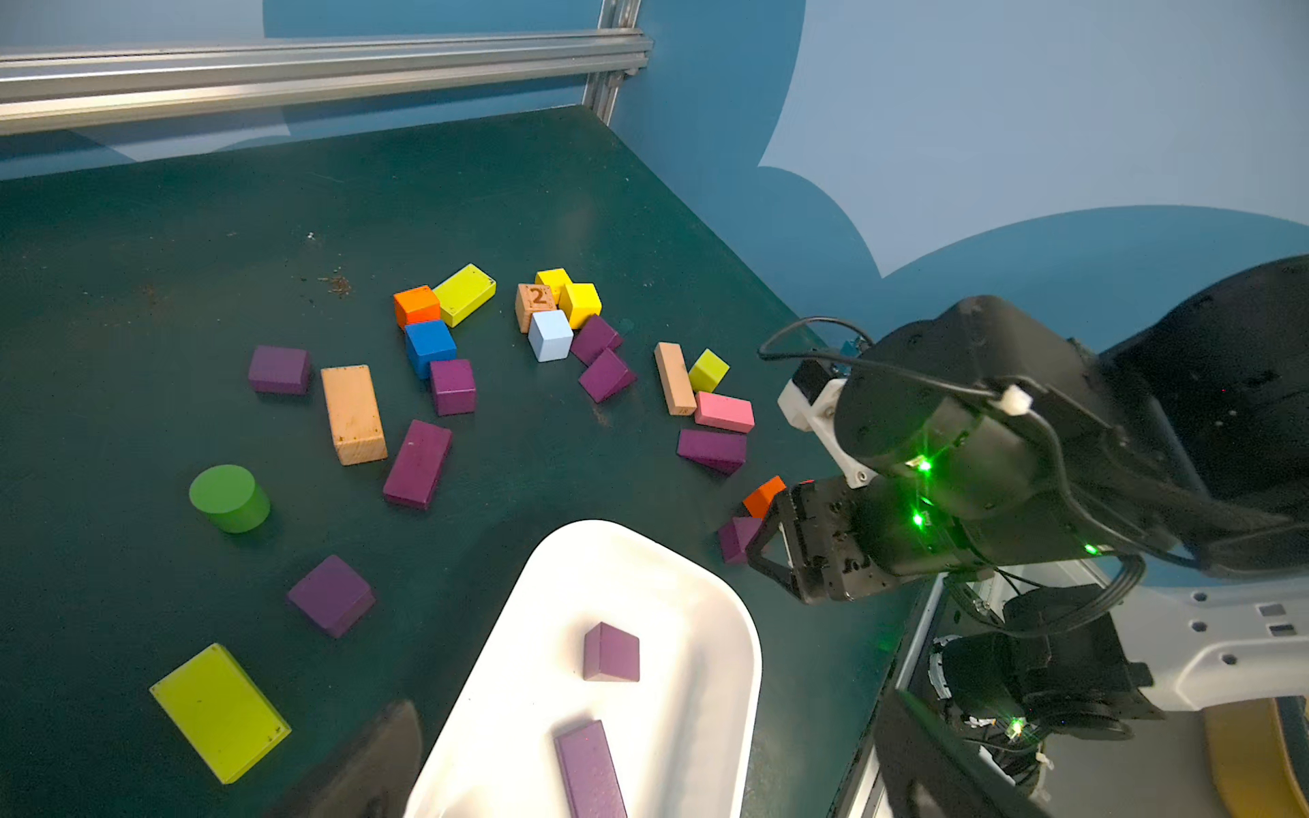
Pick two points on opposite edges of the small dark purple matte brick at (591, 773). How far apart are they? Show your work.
Real size ≈ 3.0 cm
Edges: (564, 781), (614, 768)
Apparent size = √((614 - 564)² + (781 - 768)²) = 52 px
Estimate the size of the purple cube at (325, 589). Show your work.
Real size ≈ 3.6 cm
Edges: (309, 573), (356, 620)
Apparent size = √((356 - 309)² + (620 - 573)²) = 66 px
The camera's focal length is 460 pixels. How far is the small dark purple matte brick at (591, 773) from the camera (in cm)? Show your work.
Distance from the camera = focal length · real size / apparent size = 460 · 3.0 / 52 = 26.5 cm
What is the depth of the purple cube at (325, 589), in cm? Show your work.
Distance from the camera = focal length · real size / apparent size = 460 · 3.6 / 66 = 25.1 cm
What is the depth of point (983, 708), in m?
0.375
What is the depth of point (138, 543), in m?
0.258
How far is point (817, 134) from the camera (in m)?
0.527
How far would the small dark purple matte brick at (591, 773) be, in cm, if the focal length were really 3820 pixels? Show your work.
Distance from the camera = focal length · real size / apparent size = 3820 · 3.0 / 52 = 220.4 cm
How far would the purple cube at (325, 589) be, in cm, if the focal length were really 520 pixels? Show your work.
Distance from the camera = focal length · real size / apparent size = 520 · 3.6 / 66 = 28.4 cm
